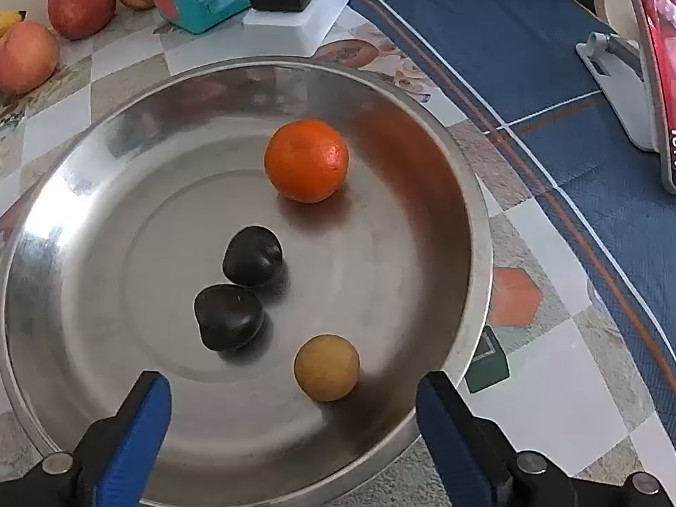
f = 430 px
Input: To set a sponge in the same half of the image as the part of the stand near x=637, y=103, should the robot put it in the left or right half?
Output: right
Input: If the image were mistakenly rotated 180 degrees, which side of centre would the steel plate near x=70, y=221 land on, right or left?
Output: right
